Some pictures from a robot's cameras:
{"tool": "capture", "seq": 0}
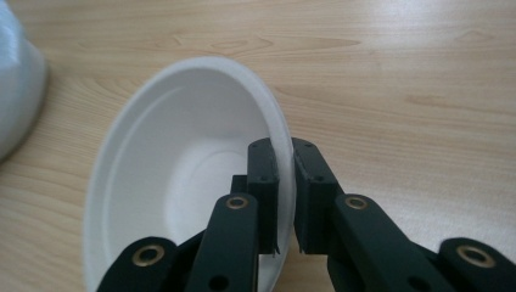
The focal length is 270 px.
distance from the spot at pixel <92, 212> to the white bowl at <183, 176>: 6.0 centimeters.
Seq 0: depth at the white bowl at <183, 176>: 19.3 centimeters.
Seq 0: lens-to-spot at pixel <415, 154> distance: 15.2 centimeters.
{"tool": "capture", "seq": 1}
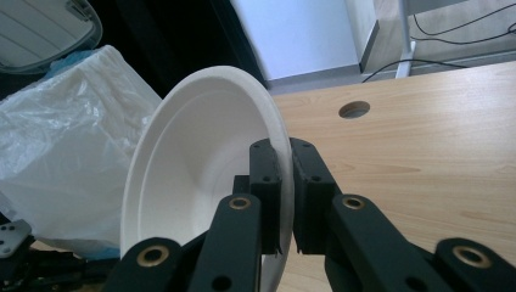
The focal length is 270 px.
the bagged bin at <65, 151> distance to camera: 24.4 centimeters.
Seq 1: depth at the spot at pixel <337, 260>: 7.1 centimeters.
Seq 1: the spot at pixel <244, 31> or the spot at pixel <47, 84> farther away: The spot at pixel <244, 31>.
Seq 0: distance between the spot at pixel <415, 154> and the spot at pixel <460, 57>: 8.0 centimeters.
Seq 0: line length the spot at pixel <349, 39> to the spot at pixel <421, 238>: 15.2 centimeters.
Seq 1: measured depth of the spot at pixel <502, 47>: 137.2 centimeters.
